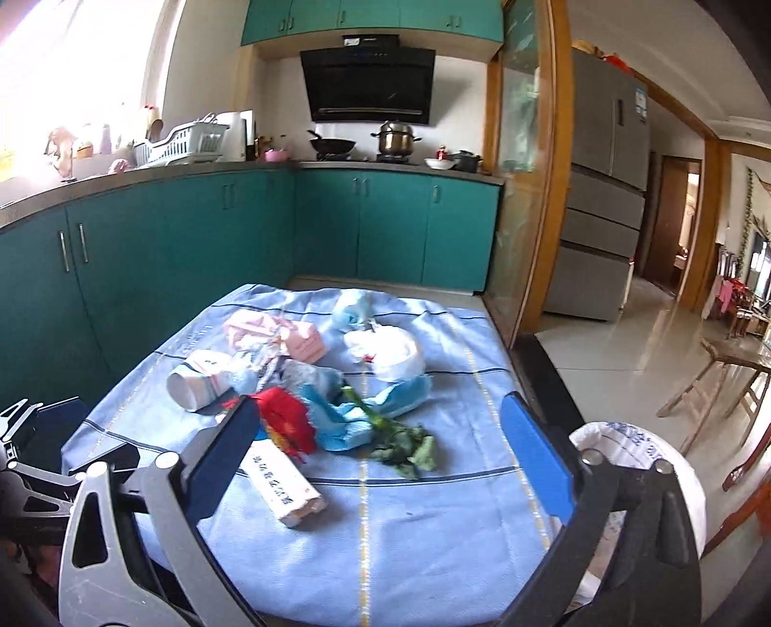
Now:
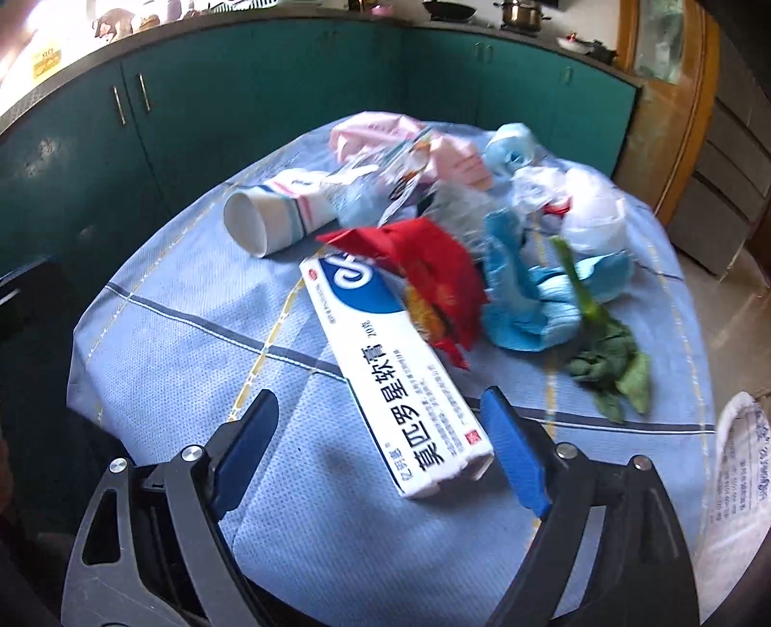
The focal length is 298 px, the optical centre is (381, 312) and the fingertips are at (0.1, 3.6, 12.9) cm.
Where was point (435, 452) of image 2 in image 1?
[290, 498]
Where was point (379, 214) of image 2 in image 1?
[256, 385]
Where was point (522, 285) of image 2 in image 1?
[332, 416]
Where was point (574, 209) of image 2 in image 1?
[376, 358]
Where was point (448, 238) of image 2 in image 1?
[290, 397]
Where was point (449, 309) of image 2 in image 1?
[291, 435]
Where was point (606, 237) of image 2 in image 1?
[403, 369]
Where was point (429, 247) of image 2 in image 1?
[278, 404]
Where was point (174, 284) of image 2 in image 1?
[137, 426]
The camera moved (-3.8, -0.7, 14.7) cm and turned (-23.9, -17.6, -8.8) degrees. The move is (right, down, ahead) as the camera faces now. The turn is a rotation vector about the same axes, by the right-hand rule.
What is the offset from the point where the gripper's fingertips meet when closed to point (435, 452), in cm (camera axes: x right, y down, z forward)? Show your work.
Match in image 1: (290, 498)
Lens distortion: too large to triangulate
Depth ≈ 10.1 cm
Right of the camera ≈ 2.0 cm
Down from the camera ≈ 5.2 cm
From the fingertips = (right, down, depth) − fingertips = (2.0, 5.2, 10.1) − (0.1, 3.6, 12.9) = (1.9, 1.6, -2.8) cm
If I closed now, would that point be between the fingertips? maybe
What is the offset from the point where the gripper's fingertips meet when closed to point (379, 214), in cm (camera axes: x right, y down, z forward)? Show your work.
Match in image 1: (256, 385)
Lens distortion: too large to triangulate
Depth ≈ 16.9 cm
Right of the camera ≈ -0.1 cm
Down from the camera ≈ -5.8 cm
From the fingertips = (right, down, depth) − fingertips = (-0.1, -5.8, 16.9) − (0.1, 3.6, 12.9) = (-0.2, -9.4, 4.0) cm
If I closed now, would that point be between the fingertips? no
